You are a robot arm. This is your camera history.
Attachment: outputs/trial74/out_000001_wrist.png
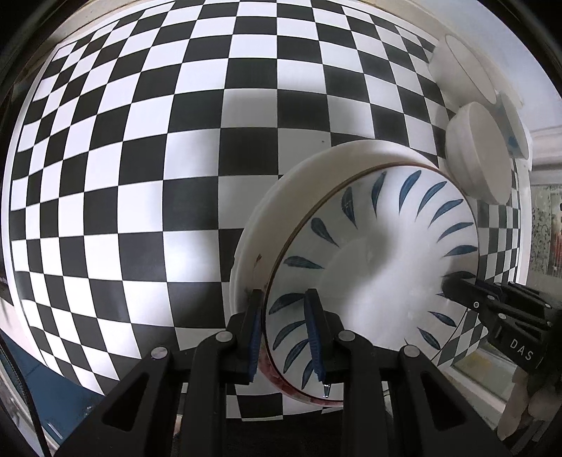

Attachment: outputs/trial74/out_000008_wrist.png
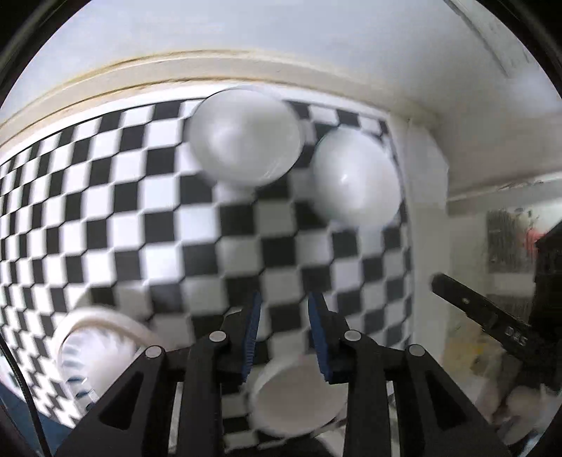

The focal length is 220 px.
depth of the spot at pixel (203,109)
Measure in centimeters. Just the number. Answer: 17
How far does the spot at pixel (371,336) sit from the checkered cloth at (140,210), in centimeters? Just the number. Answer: 34
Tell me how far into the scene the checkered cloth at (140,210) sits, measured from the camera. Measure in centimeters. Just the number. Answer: 20
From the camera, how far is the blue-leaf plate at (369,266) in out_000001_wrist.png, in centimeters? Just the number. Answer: 14
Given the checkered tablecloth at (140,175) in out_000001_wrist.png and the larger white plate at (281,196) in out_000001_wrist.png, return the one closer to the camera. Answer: larger white plate
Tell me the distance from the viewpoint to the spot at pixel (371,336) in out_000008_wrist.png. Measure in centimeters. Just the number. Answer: 27
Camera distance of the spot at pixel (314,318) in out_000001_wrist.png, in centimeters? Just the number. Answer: 9
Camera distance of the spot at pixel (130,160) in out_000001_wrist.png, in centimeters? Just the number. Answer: 13
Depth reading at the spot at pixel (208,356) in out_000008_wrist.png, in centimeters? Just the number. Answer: 6
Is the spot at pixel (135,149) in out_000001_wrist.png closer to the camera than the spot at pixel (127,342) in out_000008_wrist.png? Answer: Yep
